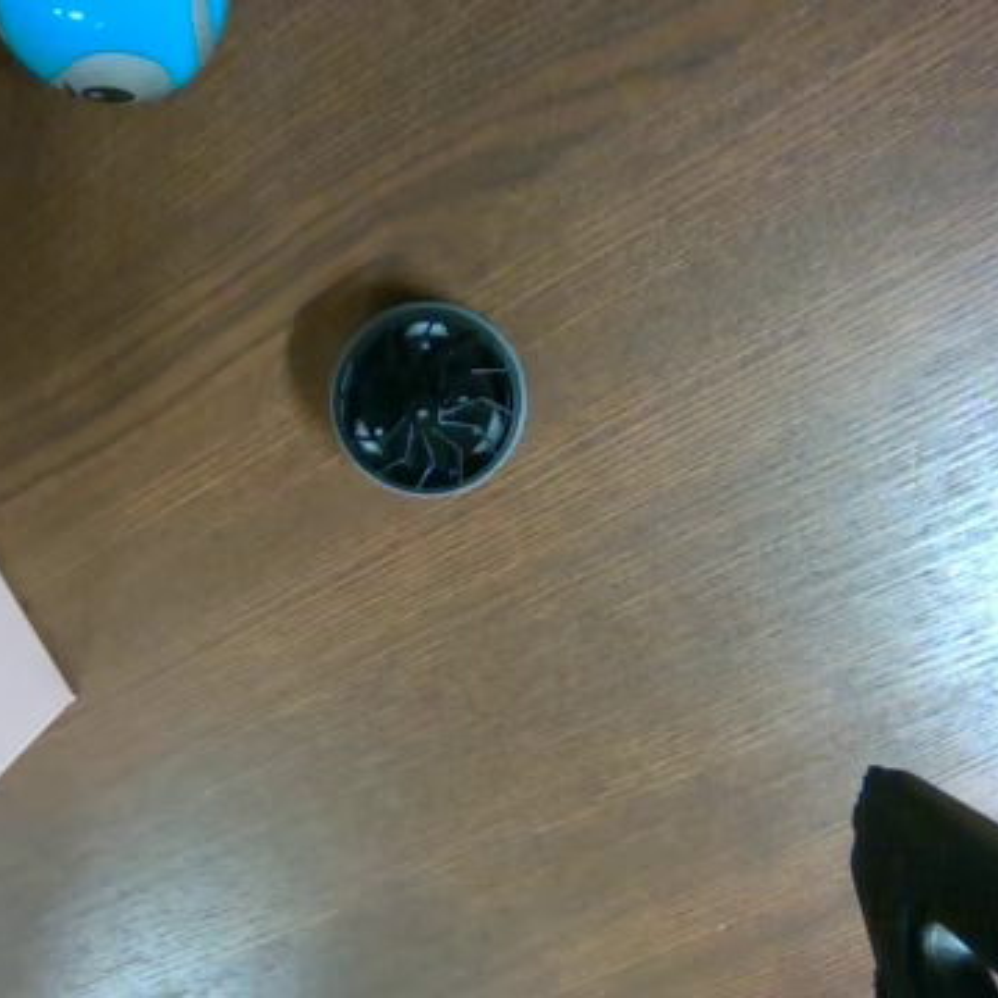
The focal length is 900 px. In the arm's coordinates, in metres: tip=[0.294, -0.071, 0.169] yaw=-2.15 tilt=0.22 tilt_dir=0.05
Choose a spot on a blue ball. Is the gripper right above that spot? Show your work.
Blue ball: at (120, 51)
Going straight down, the gripper lands at: (453, 483)
Error right in the image ≈ -0.077 m
Error up in the image ≈ 0.105 m
Image right, in the arm's axes = (cos(yaw), sin(yaw)) = (cos(-2.15), sin(-2.15)) = (-0.547, -0.837)
Image up, in the arm's axes = (-sin(yaw), cos(yaw)) = (0.837, -0.547)
Move = error right × image right + error up × image up = -0.077 × (-0.547, -0.837) + 0.105 × (0.837, -0.547) = (0.130, 0.007) m
Goal = tip + move = (0.294, -0.071) + (0.130, 0.007) = (0.424, -0.064) m
Length of the move = √(0.130² + 0.007²) = 0.130 m
Lined up (within 0.02 m)? 0.130 ≥ 0.02, so no
